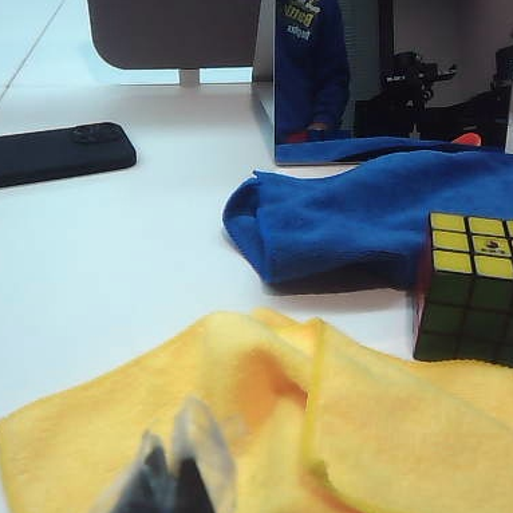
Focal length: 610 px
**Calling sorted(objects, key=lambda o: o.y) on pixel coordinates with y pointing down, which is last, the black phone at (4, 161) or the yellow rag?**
the yellow rag

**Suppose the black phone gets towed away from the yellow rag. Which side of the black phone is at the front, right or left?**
left

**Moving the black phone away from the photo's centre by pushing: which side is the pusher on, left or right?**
right

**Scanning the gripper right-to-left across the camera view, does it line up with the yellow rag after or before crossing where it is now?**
before

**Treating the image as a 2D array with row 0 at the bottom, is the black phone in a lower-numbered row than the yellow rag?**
no

